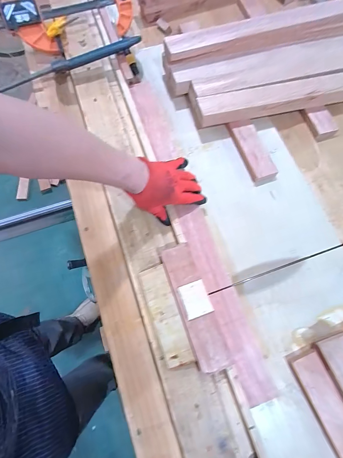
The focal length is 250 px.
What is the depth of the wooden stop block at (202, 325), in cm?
45.5
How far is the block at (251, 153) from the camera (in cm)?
60.4
